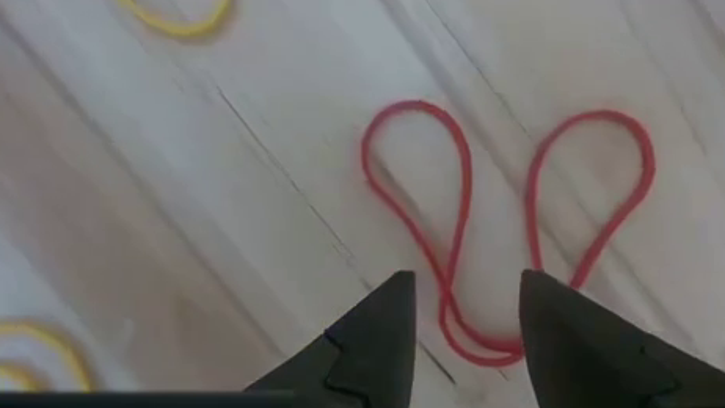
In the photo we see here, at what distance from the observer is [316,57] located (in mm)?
134

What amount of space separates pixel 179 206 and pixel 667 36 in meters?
0.138

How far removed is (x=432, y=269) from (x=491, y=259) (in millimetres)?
16

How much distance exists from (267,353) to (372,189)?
52mm

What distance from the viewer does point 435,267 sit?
0.449ft

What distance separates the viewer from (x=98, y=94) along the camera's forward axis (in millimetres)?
137

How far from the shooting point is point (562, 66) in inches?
5.19

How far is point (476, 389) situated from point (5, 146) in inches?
5.43

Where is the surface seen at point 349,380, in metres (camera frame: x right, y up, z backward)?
(-0.001, -0.021, -0.062)

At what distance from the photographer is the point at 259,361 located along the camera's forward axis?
141mm

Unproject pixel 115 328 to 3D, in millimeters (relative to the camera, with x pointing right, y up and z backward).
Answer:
(-64, -33, -141)

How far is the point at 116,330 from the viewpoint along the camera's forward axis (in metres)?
0.141

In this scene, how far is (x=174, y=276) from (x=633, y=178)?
12.6 centimetres

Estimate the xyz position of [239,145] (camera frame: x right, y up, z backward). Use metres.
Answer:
(-0.031, 0.015, -0.137)

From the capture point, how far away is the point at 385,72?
0.439 feet

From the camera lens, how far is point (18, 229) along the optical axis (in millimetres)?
141

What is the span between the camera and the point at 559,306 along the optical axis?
0.083 metres

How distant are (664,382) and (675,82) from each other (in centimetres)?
10.4
